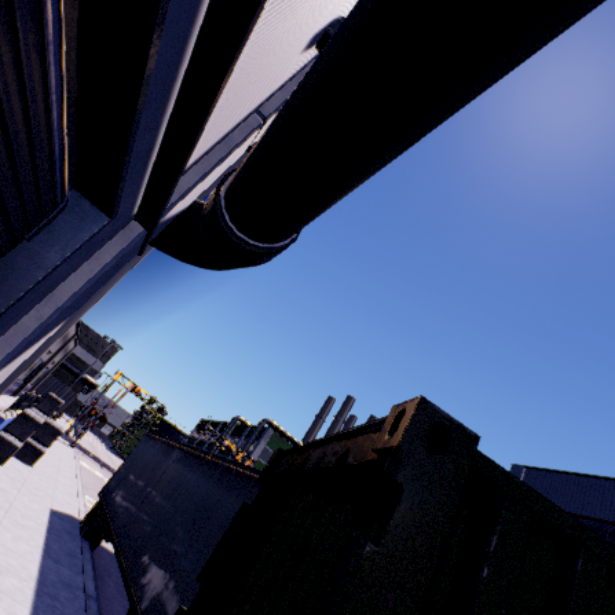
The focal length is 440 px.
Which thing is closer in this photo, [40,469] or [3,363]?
[3,363]

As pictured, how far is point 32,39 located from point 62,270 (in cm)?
295

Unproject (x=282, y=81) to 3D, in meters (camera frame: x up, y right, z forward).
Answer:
(3.41, -0.36, 6.30)

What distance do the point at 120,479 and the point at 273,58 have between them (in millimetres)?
17244

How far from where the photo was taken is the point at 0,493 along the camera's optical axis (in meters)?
14.7

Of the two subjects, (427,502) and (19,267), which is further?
(19,267)

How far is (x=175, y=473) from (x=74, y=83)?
37.7ft

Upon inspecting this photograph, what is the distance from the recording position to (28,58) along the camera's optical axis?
6.70ft

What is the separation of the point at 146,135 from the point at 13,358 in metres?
2.95

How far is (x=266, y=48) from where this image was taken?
406 centimetres

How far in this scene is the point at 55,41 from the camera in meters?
2.12

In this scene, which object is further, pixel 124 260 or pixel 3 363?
pixel 124 260

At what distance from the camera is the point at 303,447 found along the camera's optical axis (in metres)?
2.33

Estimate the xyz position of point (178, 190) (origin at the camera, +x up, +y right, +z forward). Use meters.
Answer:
(1.55, -1.67, 5.71)

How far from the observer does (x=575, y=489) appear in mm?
26148

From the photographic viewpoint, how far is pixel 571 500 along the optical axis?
2596cm

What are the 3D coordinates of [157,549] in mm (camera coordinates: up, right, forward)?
(-4810, -2985, 9722)

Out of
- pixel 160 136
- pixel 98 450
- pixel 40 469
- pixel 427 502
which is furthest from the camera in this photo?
pixel 98 450

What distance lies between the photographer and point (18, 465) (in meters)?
20.4

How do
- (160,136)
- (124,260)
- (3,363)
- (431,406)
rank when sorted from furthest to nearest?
(124,260) > (3,363) > (160,136) > (431,406)

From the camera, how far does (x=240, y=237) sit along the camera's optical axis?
5294 millimetres

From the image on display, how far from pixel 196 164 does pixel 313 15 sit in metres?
2.41

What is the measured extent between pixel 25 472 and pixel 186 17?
2247cm
